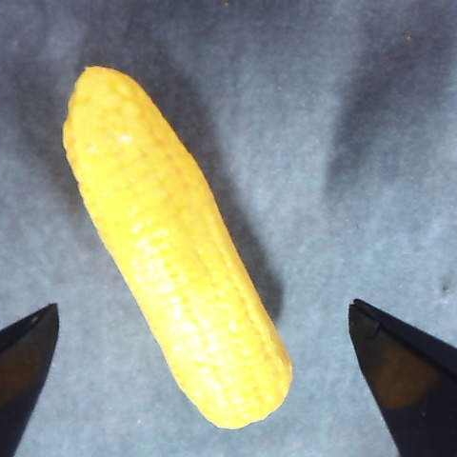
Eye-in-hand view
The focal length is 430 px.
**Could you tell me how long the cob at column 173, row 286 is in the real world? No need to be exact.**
About 129 mm.

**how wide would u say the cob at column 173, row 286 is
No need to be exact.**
About 38 mm.

